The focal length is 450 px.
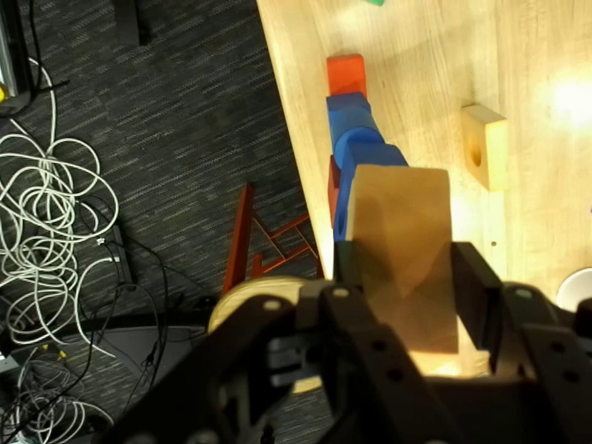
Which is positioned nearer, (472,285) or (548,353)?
(548,353)

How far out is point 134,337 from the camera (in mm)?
1614

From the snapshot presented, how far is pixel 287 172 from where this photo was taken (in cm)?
154.0

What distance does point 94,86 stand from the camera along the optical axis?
1.43 meters

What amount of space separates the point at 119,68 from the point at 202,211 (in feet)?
1.69

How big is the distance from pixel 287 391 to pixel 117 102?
149.8 centimetres

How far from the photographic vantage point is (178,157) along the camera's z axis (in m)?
1.52

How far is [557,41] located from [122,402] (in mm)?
2040

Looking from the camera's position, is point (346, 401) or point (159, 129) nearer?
point (346, 401)

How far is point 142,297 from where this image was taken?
172.9 cm

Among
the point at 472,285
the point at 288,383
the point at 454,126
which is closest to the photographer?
the point at 288,383

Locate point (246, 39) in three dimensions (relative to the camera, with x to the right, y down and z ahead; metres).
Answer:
(-0.147, -0.547, 1.369)

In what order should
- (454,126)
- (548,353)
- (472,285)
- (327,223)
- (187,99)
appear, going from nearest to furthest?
(548,353), (472,285), (454,126), (327,223), (187,99)

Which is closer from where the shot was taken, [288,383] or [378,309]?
[288,383]

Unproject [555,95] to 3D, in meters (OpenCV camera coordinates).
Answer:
(0.288, -0.141, 0.486)

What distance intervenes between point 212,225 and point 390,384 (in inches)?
62.12

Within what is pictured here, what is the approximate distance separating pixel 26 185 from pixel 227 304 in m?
0.98

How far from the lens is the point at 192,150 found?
4.959ft

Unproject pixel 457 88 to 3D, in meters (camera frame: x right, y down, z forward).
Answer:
(0.177, -0.147, 0.486)

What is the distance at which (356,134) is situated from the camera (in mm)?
317

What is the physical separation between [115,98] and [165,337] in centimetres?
81.0

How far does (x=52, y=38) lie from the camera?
1374 mm

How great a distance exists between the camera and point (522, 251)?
0.57 metres
